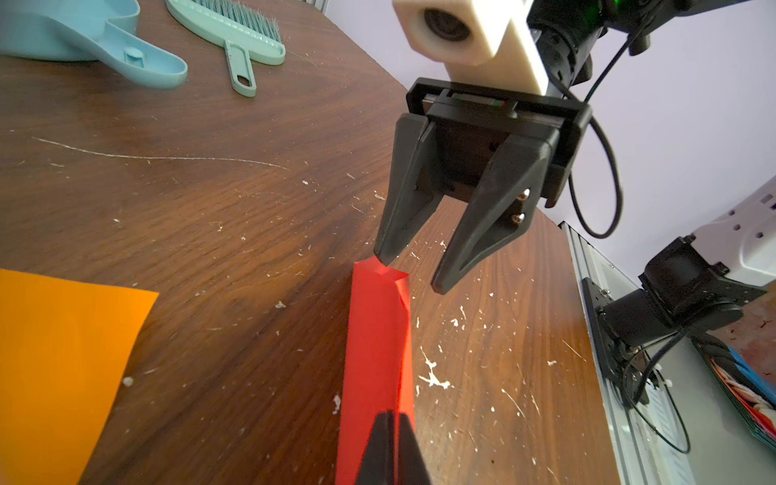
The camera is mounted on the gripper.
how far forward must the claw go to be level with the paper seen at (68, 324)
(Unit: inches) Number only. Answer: 1.2
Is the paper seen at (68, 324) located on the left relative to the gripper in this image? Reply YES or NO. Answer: YES
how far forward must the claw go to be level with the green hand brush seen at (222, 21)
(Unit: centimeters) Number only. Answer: 32.5
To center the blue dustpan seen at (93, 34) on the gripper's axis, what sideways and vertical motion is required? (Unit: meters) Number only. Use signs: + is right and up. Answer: -0.180, 0.130
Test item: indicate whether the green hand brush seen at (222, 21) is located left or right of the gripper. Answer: left
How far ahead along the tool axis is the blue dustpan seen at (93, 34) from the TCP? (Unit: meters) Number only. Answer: 0.146
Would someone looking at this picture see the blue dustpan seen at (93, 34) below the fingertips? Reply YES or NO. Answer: NO
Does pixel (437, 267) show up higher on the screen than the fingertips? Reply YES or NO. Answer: YES
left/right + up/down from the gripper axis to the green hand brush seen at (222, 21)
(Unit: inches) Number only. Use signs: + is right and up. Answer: -7.3, 7.0
